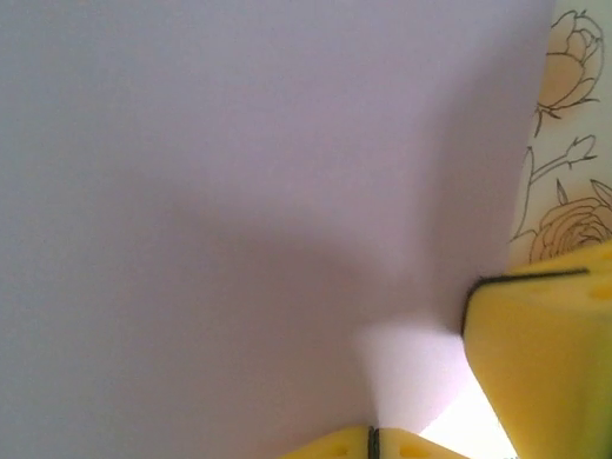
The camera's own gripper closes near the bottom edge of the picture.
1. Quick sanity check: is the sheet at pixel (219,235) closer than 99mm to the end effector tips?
Yep
